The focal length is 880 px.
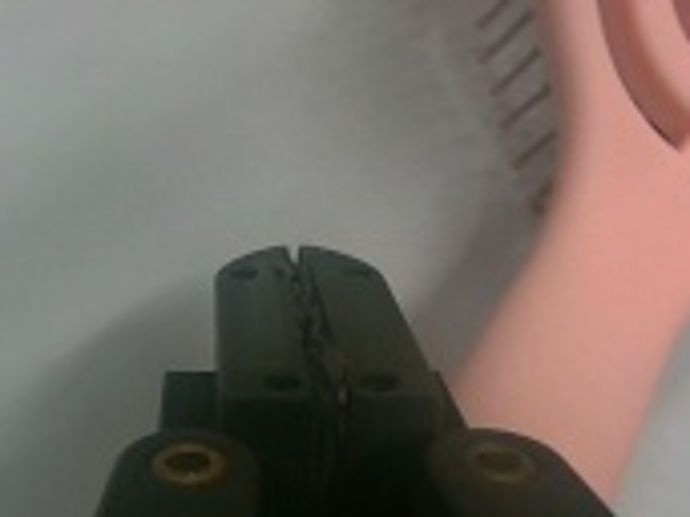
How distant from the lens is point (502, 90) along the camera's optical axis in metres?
0.143

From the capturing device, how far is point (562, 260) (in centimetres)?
10.8

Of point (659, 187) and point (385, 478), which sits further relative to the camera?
point (659, 187)

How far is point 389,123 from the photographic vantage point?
13.9 centimetres

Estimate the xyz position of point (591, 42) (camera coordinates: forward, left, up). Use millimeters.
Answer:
(110, -28, 25)

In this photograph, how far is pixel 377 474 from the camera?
7.8 centimetres

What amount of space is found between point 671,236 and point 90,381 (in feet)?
0.249

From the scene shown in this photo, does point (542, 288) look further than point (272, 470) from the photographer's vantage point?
Yes

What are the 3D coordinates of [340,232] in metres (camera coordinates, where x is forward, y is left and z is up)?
(0.131, 0.001, 0.004)

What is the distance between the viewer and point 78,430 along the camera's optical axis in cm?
11.6

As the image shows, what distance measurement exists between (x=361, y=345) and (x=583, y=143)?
42 millimetres

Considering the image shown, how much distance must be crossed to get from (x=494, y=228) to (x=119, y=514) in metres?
0.084

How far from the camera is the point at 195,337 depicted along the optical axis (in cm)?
12.3

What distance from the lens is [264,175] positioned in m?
0.133

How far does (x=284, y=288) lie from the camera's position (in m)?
0.096

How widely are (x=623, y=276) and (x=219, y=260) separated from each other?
5.4cm

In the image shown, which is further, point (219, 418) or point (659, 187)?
point (659, 187)
